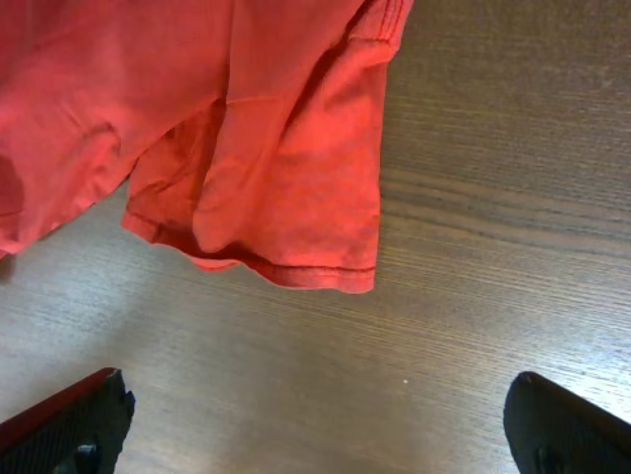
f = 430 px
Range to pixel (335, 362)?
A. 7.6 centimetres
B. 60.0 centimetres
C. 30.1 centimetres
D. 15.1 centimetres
C. 30.1 centimetres
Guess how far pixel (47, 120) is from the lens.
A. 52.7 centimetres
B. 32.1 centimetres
B. 32.1 centimetres
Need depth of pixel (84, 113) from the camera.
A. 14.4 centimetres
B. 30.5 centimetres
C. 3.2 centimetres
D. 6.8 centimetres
B. 30.5 centimetres
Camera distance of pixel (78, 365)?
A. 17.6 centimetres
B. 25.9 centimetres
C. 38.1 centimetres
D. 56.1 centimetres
C. 38.1 centimetres
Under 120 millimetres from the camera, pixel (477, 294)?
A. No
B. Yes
A. No
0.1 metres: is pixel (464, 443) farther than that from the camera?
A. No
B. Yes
B. Yes
